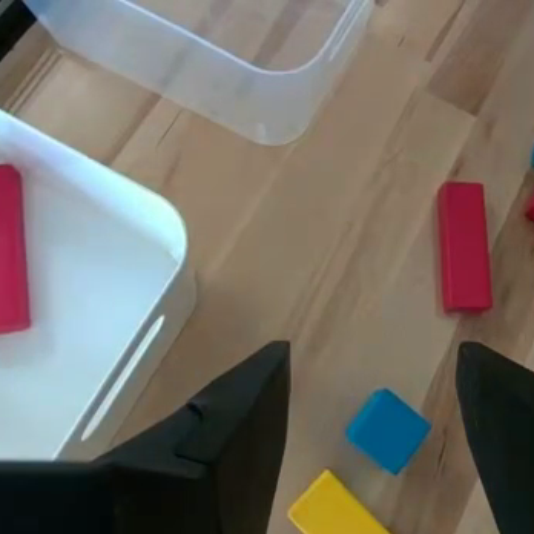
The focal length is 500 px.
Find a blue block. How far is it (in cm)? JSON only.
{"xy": [388, 428], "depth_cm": 24.1}
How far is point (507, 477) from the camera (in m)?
0.084
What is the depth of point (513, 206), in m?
0.311
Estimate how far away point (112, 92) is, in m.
0.306
